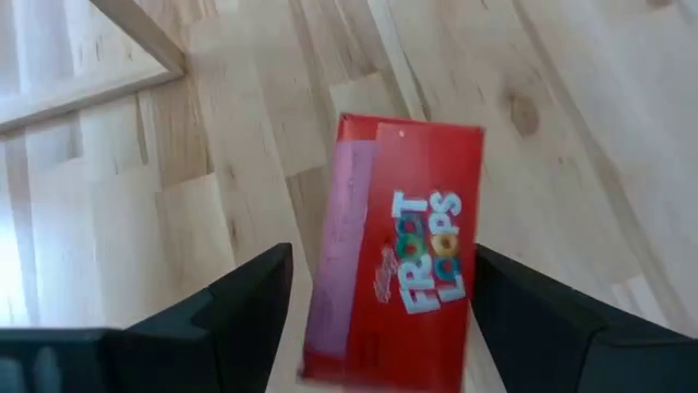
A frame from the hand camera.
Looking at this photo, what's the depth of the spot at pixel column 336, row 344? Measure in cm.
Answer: 8.7 cm
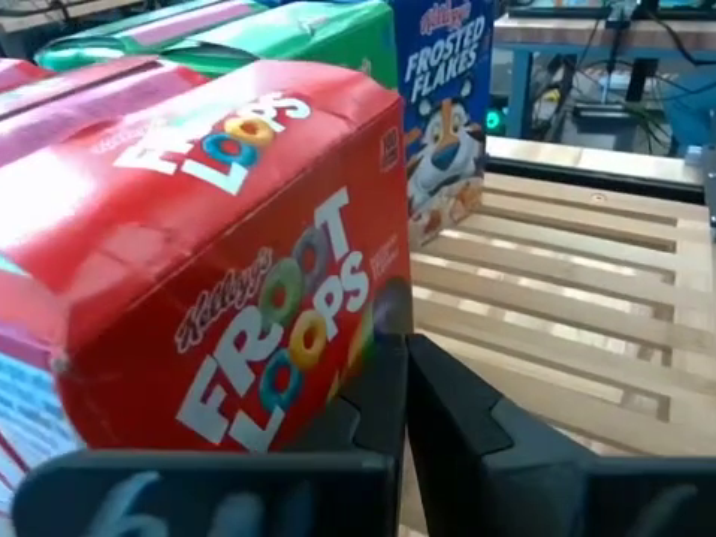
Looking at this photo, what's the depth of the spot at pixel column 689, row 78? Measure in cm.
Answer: 178.0 cm
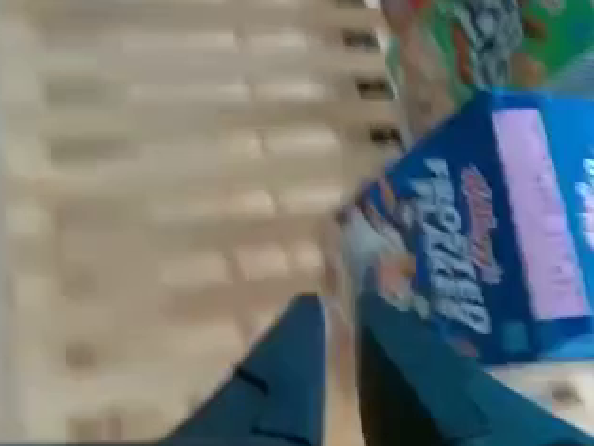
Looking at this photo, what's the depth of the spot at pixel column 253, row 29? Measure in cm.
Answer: 50.0 cm
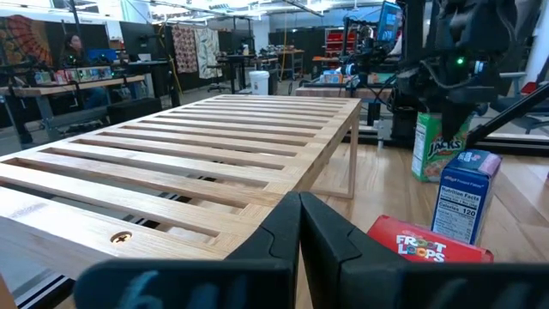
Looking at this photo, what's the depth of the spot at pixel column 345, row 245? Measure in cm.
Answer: 6.5 cm
